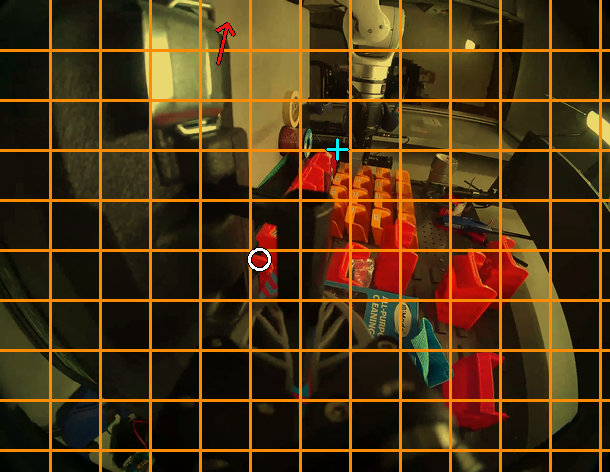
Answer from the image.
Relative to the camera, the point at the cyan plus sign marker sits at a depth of 929 millimetres.
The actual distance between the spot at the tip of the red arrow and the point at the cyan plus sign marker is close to 633 millimetres.
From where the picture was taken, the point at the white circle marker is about 422 millimetres away.
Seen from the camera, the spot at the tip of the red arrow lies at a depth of 366 millimetres.
